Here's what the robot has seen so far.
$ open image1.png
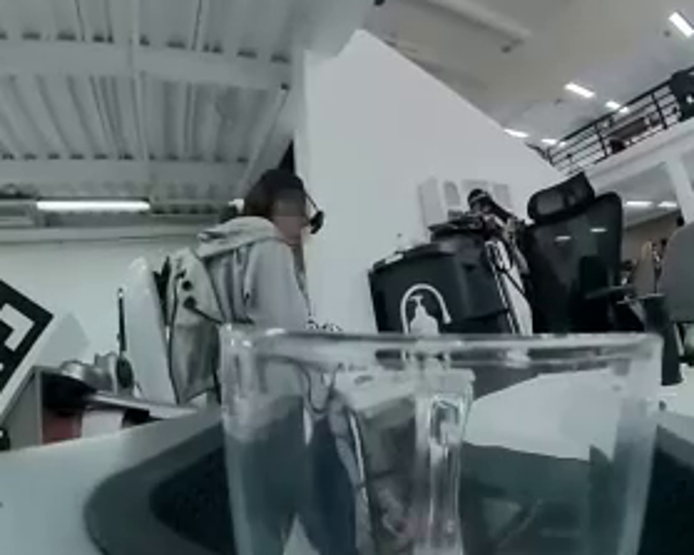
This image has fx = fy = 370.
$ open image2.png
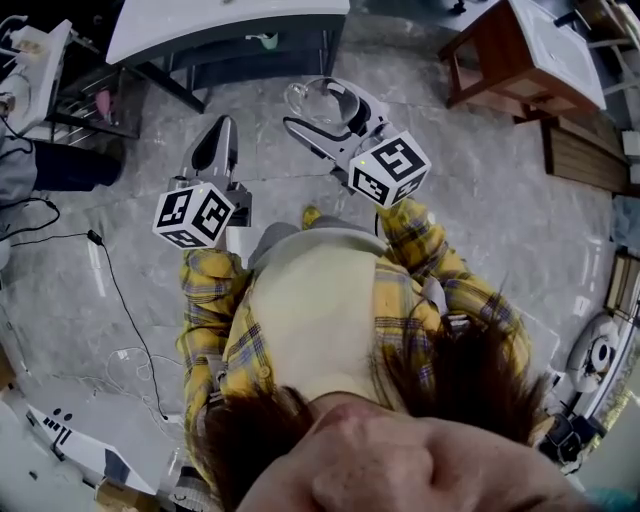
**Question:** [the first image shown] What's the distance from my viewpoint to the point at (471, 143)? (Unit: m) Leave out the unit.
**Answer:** 3.47

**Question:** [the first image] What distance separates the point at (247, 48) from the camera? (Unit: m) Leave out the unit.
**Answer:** 2.23

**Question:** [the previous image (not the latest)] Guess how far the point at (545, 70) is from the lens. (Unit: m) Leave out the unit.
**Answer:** 5.55

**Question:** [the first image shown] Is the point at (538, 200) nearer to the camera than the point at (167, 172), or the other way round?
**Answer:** point at (538, 200)

